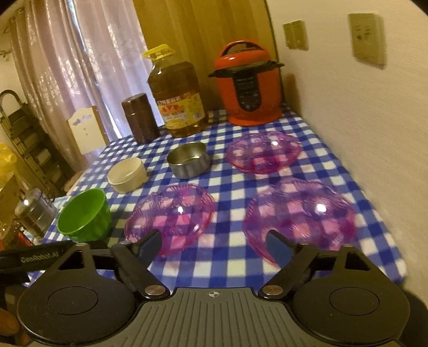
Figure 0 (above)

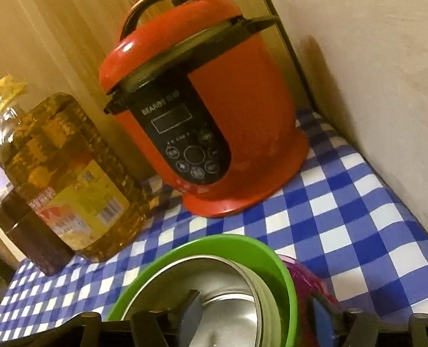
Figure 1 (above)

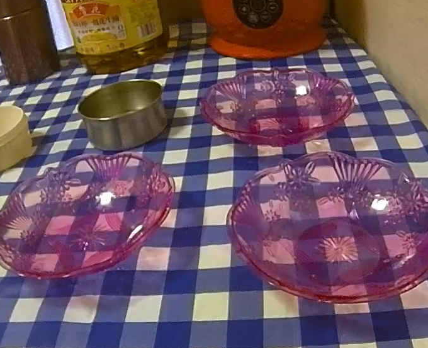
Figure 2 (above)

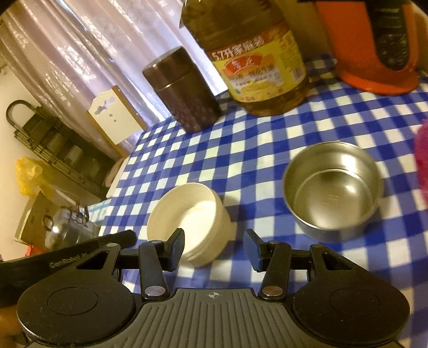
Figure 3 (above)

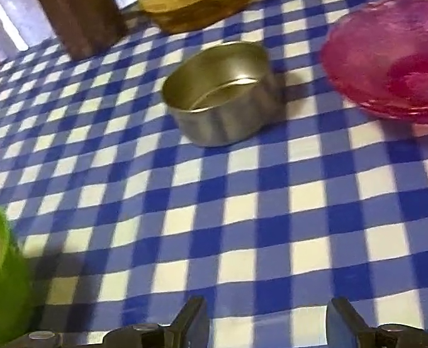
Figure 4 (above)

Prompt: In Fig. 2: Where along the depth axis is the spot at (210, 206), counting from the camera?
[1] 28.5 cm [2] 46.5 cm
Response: [2] 46.5 cm

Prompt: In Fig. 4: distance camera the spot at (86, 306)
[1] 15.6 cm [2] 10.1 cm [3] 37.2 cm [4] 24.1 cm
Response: [3] 37.2 cm

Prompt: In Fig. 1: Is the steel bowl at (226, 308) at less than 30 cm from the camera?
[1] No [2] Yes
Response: [2] Yes

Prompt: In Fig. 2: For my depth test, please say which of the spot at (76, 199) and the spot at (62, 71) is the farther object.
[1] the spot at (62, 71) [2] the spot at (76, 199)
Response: [1] the spot at (62, 71)

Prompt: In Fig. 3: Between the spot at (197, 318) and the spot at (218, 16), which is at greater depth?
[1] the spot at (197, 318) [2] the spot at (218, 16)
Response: [2] the spot at (218, 16)

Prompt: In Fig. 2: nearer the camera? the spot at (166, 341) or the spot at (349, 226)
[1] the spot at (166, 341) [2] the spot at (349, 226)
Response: [1] the spot at (166, 341)

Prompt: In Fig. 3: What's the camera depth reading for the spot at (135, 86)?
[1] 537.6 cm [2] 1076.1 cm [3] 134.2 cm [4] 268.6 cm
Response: [3] 134.2 cm

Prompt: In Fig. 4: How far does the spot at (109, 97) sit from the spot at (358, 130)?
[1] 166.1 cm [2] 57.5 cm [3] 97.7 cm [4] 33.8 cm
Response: [4] 33.8 cm

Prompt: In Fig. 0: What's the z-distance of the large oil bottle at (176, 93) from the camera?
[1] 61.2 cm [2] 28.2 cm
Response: [1] 61.2 cm

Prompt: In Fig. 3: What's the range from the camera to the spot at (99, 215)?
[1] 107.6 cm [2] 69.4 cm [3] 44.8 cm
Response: [1] 107.6 cm

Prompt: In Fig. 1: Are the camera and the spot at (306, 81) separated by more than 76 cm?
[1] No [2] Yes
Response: [1] No

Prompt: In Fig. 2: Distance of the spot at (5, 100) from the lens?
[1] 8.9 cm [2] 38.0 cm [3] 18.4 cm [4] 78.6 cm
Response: [4] 78.6 cm

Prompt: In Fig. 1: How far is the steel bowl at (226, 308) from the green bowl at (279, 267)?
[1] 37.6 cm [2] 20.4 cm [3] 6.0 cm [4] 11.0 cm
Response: [3] 6.0 cm

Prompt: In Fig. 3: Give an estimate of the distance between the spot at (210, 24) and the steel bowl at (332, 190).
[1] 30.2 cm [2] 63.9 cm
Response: [1] 30.2 cm

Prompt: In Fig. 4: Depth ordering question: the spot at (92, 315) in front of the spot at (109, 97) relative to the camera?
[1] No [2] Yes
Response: [2] Yes

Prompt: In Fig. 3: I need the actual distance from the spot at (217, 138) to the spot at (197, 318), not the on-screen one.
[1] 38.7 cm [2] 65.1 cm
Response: [1] 38.7 cm

